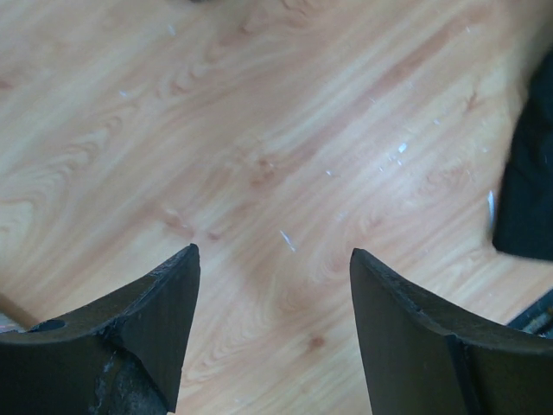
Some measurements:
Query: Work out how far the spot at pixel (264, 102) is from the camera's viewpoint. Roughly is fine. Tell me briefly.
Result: It's about 32 centimeters away.
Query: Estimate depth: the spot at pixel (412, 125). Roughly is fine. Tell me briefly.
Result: Approximately 33 centimeters.
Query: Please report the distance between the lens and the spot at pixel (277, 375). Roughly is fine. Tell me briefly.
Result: Looks like 36 centimeters.
